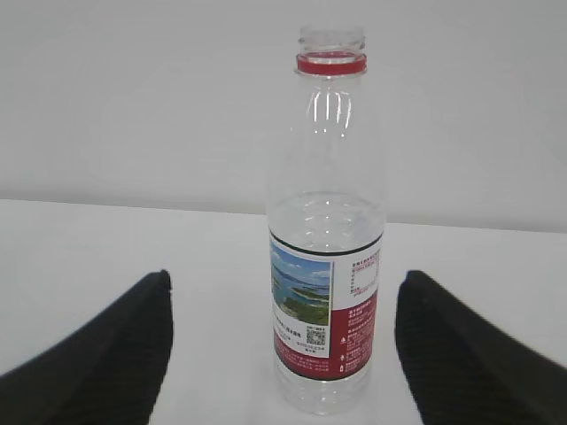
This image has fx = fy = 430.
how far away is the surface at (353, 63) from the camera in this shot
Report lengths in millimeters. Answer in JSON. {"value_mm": 185}
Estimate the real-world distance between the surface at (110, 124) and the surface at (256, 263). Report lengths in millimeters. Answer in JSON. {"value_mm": 238}
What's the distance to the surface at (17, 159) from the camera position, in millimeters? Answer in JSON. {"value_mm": 534}
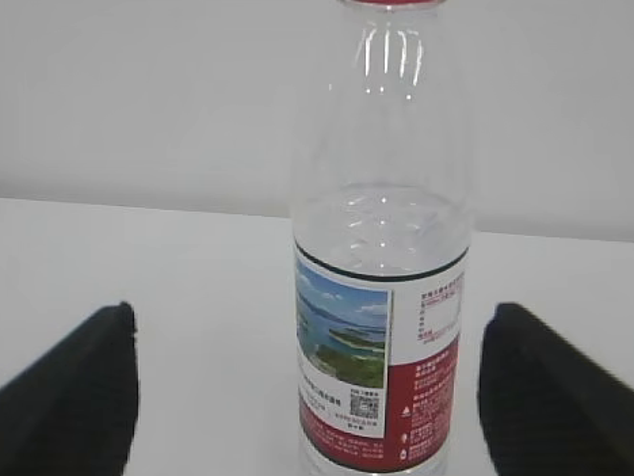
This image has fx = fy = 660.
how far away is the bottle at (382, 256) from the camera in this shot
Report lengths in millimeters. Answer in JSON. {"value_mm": 212}
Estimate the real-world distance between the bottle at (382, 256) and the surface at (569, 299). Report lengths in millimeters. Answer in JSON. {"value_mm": 235}
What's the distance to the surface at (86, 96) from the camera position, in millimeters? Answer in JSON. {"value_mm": 489}
